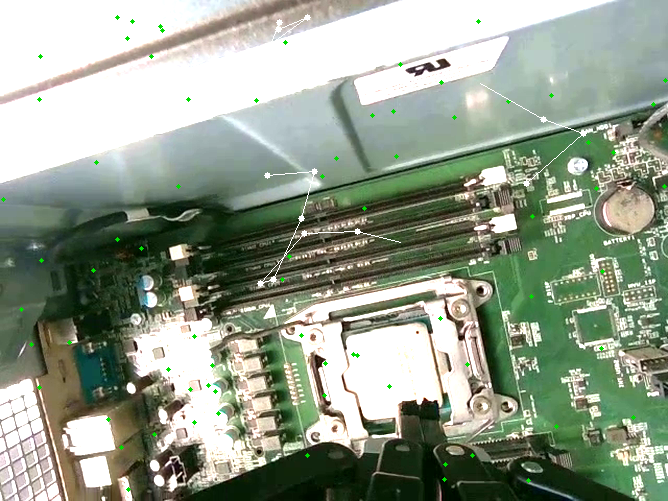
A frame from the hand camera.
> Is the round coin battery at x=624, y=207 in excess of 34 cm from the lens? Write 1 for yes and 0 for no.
0
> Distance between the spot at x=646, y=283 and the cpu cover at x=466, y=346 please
Approximately 8.3 cm
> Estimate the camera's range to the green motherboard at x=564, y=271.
Approximately 18.5 cm
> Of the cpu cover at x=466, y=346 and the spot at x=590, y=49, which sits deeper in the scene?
The cpu cover at x=466, y=346
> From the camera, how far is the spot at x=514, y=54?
Approximately 8.5 cm
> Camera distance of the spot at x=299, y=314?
Approximately 20.6 cm
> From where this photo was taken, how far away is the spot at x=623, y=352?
Approximately 18.1 cm
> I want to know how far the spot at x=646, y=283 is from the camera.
Approximately 18.0 cm
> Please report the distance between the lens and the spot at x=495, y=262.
Approximately 19.0 cm
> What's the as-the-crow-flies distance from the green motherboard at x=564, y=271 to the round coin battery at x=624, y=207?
Approximately 3.6 cm
